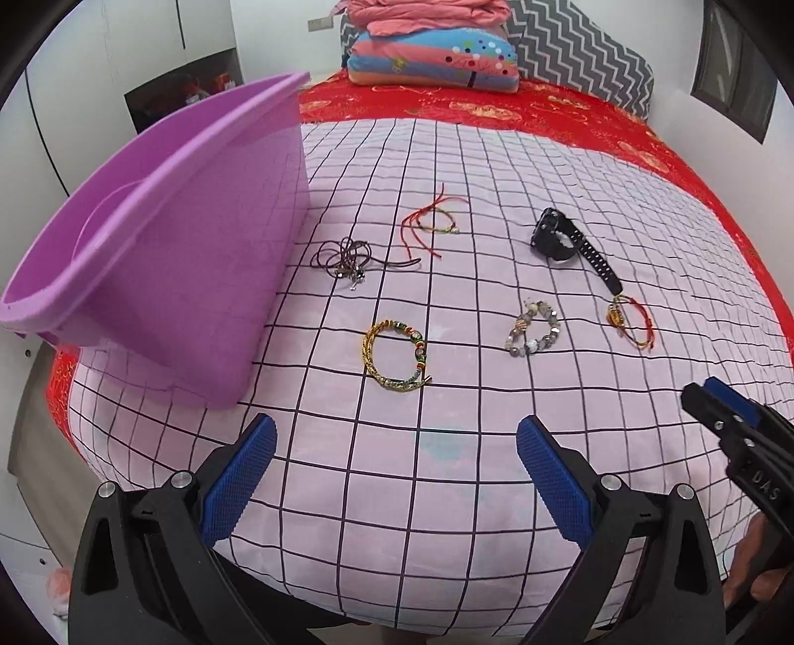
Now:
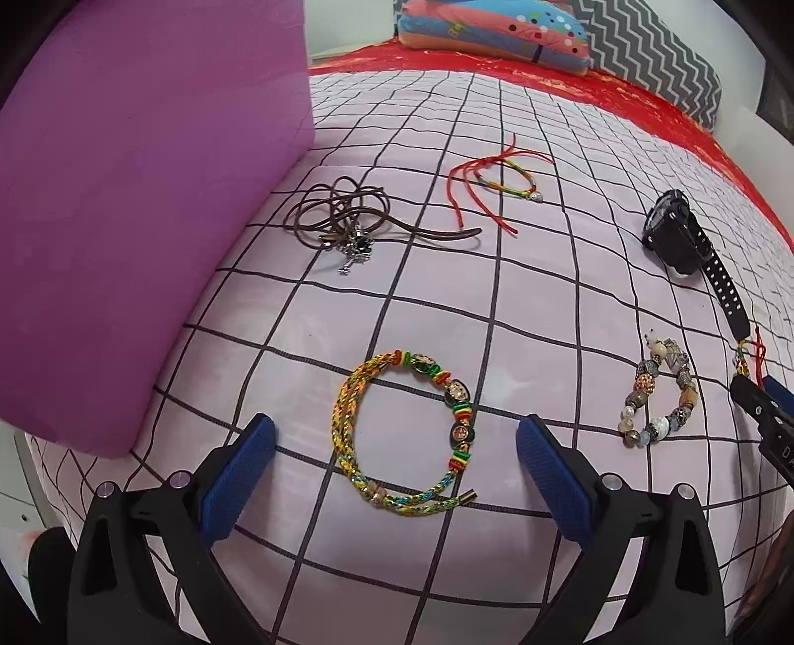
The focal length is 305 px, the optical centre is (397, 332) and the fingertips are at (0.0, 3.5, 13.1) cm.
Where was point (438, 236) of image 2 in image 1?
[398, 265]
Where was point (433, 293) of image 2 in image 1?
[399, 294]
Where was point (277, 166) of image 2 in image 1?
[289, 223]
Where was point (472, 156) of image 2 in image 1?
[415, 207]
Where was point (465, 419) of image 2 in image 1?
[421, 346]
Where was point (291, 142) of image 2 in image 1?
[294, 203]
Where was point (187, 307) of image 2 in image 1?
[266, 315]
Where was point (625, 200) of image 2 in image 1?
[522, 218]
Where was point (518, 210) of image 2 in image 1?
[443, 241]
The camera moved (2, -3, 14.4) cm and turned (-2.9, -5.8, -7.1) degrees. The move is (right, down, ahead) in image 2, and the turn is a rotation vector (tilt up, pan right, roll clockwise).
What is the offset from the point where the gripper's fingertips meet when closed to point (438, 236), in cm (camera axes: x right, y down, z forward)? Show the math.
Same point in image 1: (398, 265)
Lens distortion: small
With the camera's turn undone = (398, 265) rotated by (2.9, 5.8, 7.1) degrees = (439, 251)
Parallax in y = 251 - 236 = 15 px
Pixels from centre = 251 - 332 = -81 px
Depth = (focal length × move down - pixels from centre × move ahead) / parallax = (305 × (-3) - (-81) × 14.4) / 15 = (-915 - (-1166.4)) / 15 = 251.4 / 15 = 16.8 cm
Right of the camera ≈ 2.4 cm
Down from the camera ≈ -5.5 cm
Offset = (right, down, depth) - fingertips = (2.4, -5.5, 16.8) - (0.0, 3.5, 13.1) = (2.4, -9.0, 3.7) cm
Would the fingertips close on that exact spot? no
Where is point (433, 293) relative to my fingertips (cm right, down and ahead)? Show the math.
Same point in image 1: (399, 294)
Lens distortion: too large to triangulate
Estimated depth ≈ 14.2 cm
Right of the camera = (x - centre x) × depth / focal length = (433 - 397) × 14.2 / 305 = 1.7 cm
Down from the camera = (y - centre y) × depth / focal length = (293 - 332) × 14.2 / 305 = -1.8 cm
Offset = (right, down, depth) - fingertips = (1.7, -1.8, 14.2) - (0.0, 3.5, 13.1) = (1.7, -5.3, 1.1) cm
Would the fingertips close on that exact spot? no
